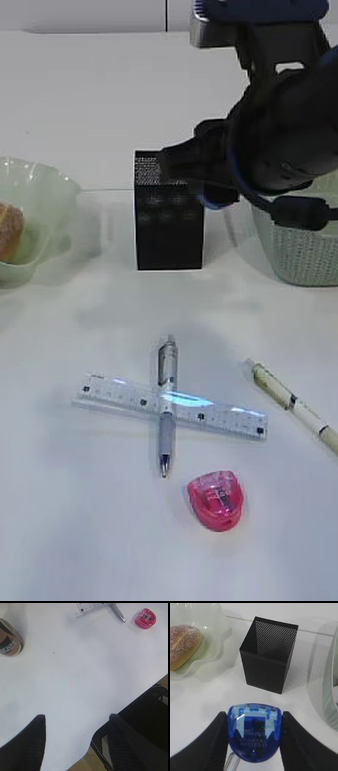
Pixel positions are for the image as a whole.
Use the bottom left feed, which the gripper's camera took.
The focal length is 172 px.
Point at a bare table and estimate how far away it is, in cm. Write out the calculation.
Location: (76, 683)
Edge pixels: (73, 619), (73, 763)
Size in pixels = 763 - 619 = 144 px
Actual size ~ 32.1 cm
Distance from the camera = focal length * actual size / size in pixels = 172 * 32.1 / 144 = 38.3 cm
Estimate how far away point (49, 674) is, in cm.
38.6
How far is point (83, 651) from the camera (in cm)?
38.9
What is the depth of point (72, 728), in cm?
37.7
